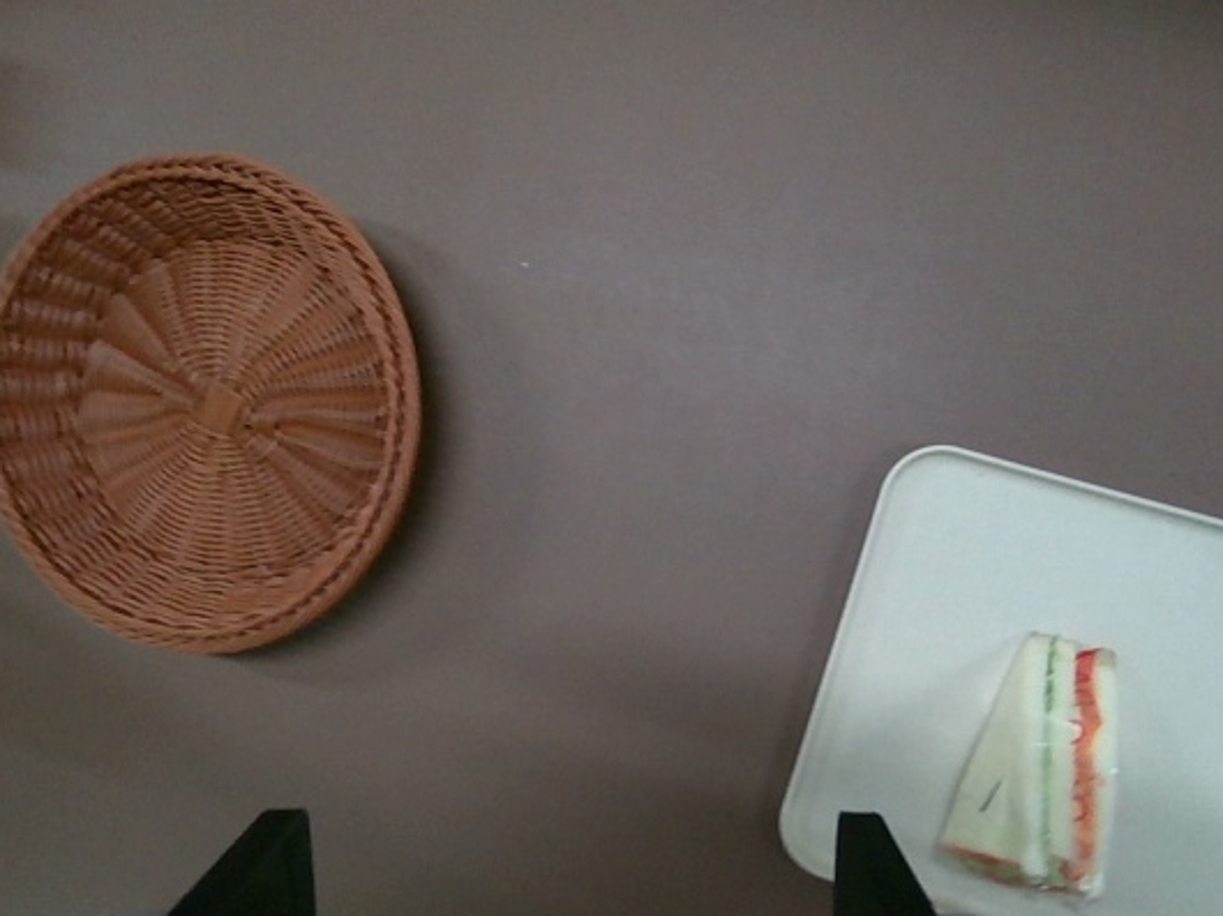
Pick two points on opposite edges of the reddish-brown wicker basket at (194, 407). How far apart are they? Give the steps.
True span ≈ 28.7 cm
Edges: (191, 161), (206, 652)
Apparent span = √((206 − 191)² + (652 − 161)²) = 491 px
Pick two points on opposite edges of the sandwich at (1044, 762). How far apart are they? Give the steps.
True span ≈ 7.8 cm
Edges: (973, 745), (1112, 779)
Apparent span = √((1112 − 973)² + (779 − 745)²) = 143 px
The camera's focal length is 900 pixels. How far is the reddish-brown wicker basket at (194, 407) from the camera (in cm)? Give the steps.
Distance = focal length × true span ÷ apparent span = 900 × 28.7 ÷ 491 = 52.6 cm
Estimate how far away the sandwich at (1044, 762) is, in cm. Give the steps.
Distance = focal length × true span ÷ apparent span = 900 × 7.8 ÷ 143 = 49.1 cm
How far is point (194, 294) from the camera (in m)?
0.567
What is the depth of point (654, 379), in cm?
54.0
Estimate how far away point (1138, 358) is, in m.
0.500
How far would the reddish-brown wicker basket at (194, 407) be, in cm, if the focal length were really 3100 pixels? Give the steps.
Distance = focal length × true span ÷ apparent span = 3100 × 28.7 ÷ 491 = 181.2 cm
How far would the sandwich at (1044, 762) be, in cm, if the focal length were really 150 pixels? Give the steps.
Distance = focal length × true span ÷ apparent span = 150 × 7.8 ÷ 143 = 8.2 cm
